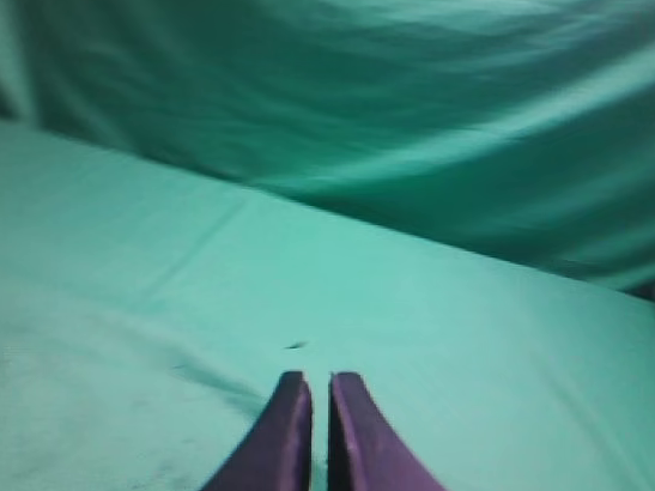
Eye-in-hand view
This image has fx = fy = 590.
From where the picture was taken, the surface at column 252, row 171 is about 79 cm away.
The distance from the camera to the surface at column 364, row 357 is 56 cm.
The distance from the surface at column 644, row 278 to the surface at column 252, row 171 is 49 cm.
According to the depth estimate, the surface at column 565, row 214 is 67 cm from the camera.
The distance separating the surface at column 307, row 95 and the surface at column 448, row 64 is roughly 17 cm.
